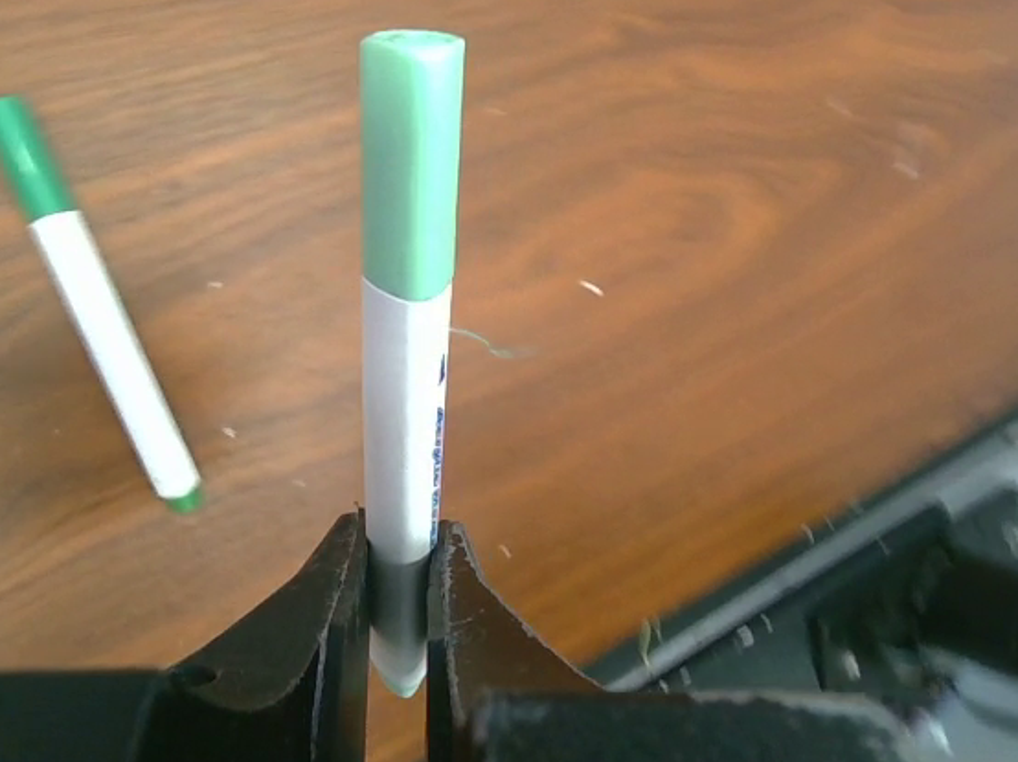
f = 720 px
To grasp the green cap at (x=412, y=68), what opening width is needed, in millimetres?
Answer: around 12 mm
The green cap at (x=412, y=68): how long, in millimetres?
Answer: around 32 mm
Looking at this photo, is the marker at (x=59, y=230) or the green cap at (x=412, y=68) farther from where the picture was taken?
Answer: the marker
